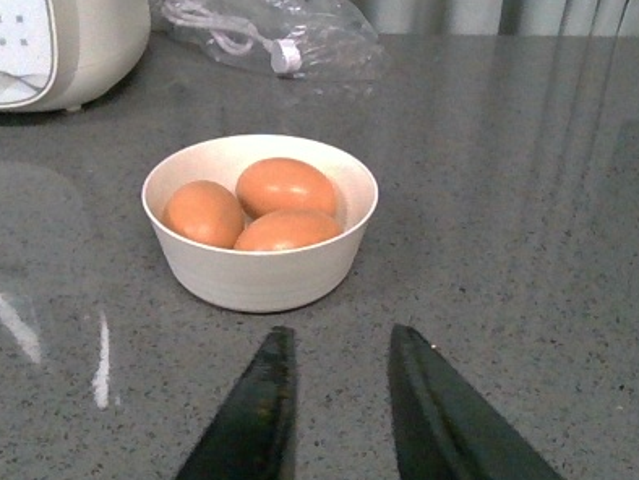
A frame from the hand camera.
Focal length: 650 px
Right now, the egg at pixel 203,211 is 224 mm from the gripper tips.
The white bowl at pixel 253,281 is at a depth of 293 mm.
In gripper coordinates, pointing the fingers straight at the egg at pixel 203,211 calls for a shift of 44 mm left and 95 mm down.
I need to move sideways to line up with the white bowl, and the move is 18 mm left.
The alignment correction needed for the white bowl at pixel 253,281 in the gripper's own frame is 18 mm left and 109 mm down.
